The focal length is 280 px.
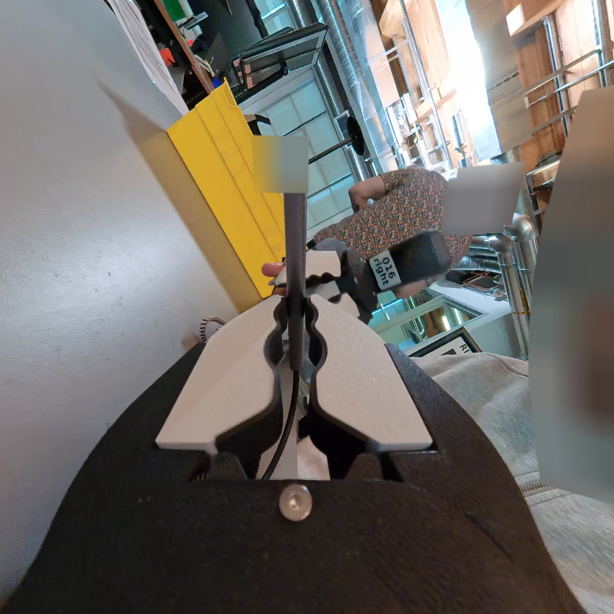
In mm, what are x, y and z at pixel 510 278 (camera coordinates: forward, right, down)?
(2653, 1918, -254)

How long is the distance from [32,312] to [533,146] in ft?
12.661

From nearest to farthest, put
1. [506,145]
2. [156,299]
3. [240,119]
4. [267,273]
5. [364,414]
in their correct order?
[364,414] → [156,299] → [267,273] → [240,119] → [506,145]

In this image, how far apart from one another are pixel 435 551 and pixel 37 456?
0.341 feet

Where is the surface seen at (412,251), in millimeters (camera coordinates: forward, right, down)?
(281, 105, -55)

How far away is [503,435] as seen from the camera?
0.301 m

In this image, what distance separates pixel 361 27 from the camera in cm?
392.2

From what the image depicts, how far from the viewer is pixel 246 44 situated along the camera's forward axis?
4.994 m

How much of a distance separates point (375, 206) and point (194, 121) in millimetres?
981

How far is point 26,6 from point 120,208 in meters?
0.155

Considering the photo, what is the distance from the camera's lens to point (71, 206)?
0.454 feet

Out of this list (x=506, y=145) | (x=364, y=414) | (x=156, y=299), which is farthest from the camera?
(x=506, y=145)

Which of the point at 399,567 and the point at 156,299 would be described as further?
the point at 156,299

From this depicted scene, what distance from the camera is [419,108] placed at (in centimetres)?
397.3

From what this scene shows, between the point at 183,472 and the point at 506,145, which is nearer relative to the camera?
the point at 183,472

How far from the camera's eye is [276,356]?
10.5 cm

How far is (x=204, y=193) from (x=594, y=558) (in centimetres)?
54.0

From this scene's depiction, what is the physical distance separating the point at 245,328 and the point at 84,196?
0.436 ft

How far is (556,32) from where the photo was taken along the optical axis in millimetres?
2397

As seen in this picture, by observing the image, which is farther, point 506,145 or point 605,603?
point 506,145

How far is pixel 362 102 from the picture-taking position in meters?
4.753

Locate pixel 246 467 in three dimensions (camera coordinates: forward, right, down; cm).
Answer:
(15.8, -3.6, 9.5)

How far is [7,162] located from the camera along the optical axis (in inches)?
4.48
